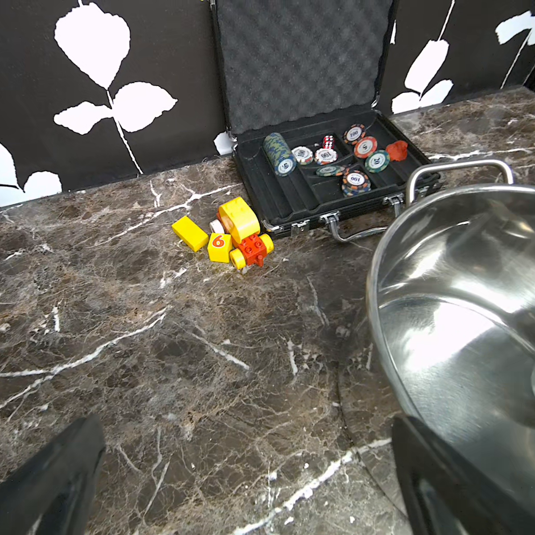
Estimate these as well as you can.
[INFO] sideways and up-down fingertip shift to the handle @ column 432, row 168: 173mm right; 33mm up.
[INFO] gap fingertips the yellow block @ column 186, row 229: 394mm.
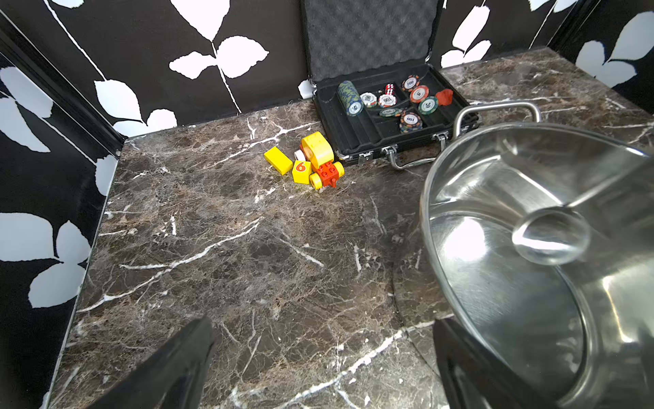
[INFO] sideways and up-down fingertip shift to the handle @ column 525, row 103: 232mm right; 61mm up.
[INFO] gap fingertips the yellow block @ column 276, row 158: 387mm.
